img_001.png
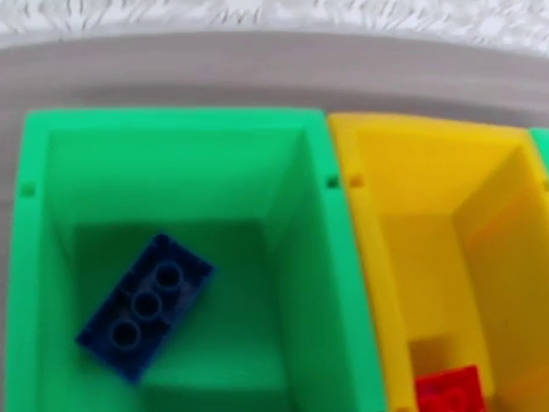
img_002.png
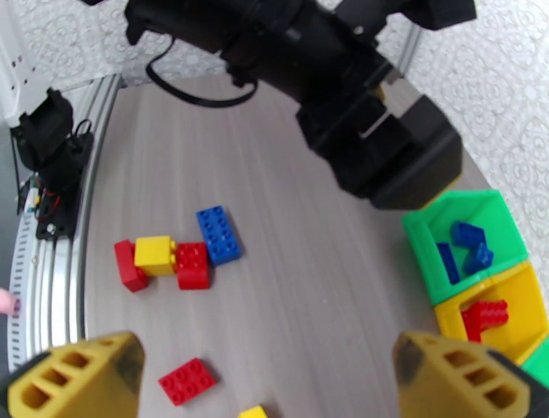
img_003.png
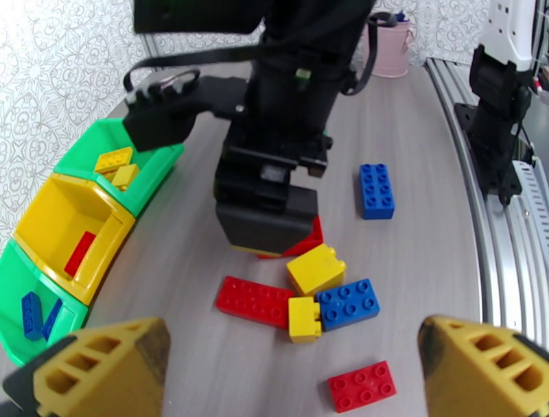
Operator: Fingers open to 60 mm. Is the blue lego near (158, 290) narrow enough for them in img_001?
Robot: yes
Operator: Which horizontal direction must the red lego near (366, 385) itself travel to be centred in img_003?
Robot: left
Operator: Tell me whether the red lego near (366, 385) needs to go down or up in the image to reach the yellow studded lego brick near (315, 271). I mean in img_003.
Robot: up
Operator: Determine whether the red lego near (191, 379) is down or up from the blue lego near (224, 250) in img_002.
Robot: down
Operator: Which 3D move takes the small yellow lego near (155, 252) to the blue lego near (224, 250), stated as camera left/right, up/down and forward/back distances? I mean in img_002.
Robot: right: 69 mm, then up: 0 mm, then forward: 24 mm
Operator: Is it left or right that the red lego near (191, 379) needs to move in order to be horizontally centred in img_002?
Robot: right
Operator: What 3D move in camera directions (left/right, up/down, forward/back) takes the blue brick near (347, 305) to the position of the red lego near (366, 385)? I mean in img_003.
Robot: right: 11 mm, then down: 55 mm, then back: 43 mm
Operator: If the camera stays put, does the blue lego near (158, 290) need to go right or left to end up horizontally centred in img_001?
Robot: right
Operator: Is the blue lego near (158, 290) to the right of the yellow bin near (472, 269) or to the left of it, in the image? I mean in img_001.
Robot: left
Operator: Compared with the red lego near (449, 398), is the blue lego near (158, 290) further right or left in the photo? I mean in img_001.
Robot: left
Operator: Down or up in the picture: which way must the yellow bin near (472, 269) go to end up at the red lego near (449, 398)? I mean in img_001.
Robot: down
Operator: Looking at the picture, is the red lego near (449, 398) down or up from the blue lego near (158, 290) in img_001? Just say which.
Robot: down
